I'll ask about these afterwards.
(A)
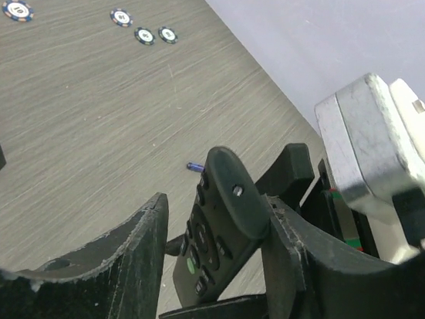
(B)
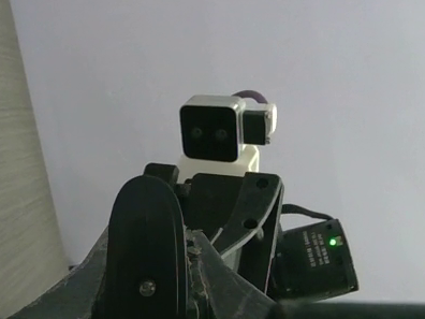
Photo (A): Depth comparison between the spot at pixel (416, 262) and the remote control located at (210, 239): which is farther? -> The remote control located at (210, 239).
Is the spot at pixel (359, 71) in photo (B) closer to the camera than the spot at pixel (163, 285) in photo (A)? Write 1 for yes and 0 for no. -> 0
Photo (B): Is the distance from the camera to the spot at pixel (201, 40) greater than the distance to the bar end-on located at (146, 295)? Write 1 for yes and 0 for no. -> 1
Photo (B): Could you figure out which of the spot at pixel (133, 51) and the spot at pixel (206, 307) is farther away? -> The spot at pixel (133, 51).
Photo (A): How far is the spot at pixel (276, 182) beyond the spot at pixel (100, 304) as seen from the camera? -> Approximately 108 mm.
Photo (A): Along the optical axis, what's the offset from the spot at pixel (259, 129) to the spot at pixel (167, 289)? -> Approximately -232 mm.
